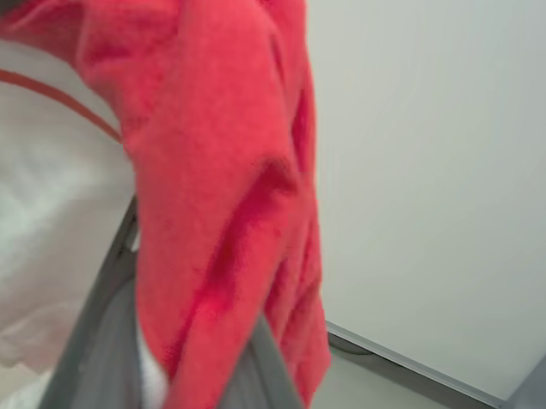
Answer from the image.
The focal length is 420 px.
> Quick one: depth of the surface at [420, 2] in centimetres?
52.1 centimetres.
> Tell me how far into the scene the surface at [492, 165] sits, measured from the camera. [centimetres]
58.2 centimetres.
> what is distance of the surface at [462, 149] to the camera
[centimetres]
58.3 centimetres.
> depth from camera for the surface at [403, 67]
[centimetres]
55.6 centimetres.
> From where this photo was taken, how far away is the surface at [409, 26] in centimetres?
53.4 centimetres.
